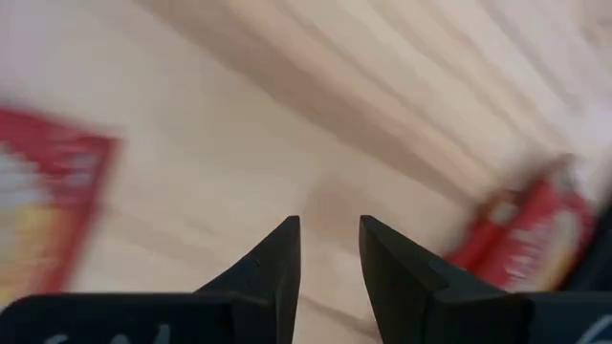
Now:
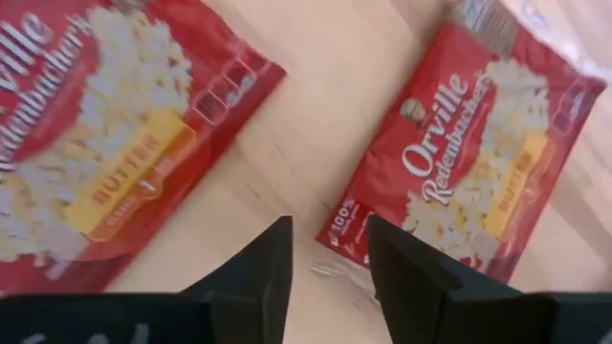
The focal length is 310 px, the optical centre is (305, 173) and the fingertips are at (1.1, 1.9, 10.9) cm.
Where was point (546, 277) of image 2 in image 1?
[398, 222]
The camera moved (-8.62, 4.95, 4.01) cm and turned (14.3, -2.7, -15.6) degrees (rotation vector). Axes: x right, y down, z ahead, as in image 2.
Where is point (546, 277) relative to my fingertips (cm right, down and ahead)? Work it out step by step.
Same point in image 1: (398, 222)
Lens distortion: small
With the camera's turn undone = (398, 222) rotated by (-14.3, 2.7, 15.6) degrees = (393, 336)
Shift in x = 393 − 546 = -153 px
Pixels from centre = 393 − 305 = 88 px
Depth = (focal length × move right − pixels from centre × move ahead) ÷ shift = (310 × (-8.62) − 88 × 4.01) ÷ (-153) = (-2672.2 − 352.88) ÷ (-153) = -3025.08 ÷ (-153) = 19.8 cm
Right of the camera ≈ 15.7 cm
Down from the camera ≈ 6.7 cm
Offset = (right, down, depth) − fingertips = (15.7, 6.7, 19.8) − (1.1, 1.9, 10.9) = (14.6, 4.8, 8.9) cm
Is that point where the fingertips would close? no
